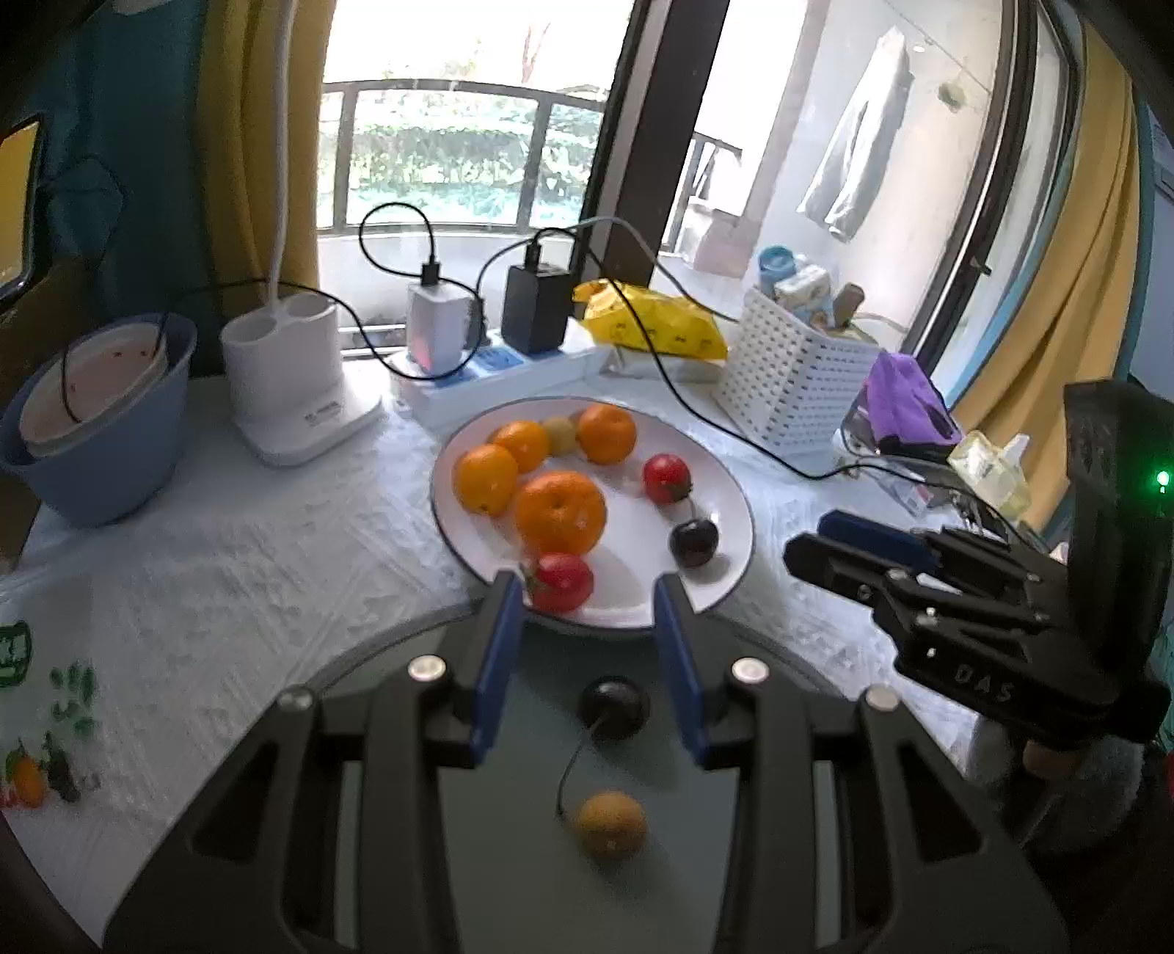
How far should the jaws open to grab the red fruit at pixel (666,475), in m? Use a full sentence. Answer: Measured across, the red fruit at pixel (666,475) comes to 0.027 m.
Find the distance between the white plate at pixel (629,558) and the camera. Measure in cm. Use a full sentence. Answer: Measured from the camera, the white plate at pixel (629,558) is 23.9 cm away.
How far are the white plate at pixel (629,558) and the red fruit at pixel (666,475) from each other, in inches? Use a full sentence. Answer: The segment joining the white plate at pixel (629,558) and the red fruit at pixel (666,475) has a length of 2.2 in.
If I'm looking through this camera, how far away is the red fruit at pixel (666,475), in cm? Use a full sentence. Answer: The red fruit at pixel (666,475) is at a depth of 26.1 cm.
